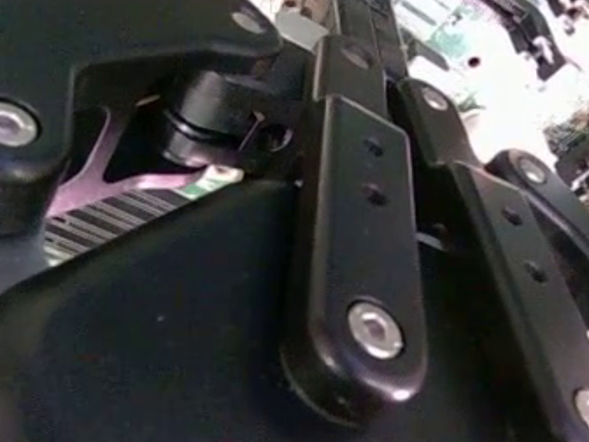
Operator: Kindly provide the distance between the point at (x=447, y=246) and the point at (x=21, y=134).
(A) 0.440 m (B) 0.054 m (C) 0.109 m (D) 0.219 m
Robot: B
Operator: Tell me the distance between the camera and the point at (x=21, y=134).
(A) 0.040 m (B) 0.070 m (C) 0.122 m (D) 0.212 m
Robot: B
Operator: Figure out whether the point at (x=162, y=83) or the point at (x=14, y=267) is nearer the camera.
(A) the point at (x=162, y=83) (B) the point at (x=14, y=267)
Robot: B
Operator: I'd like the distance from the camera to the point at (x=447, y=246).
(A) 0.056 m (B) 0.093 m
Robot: B
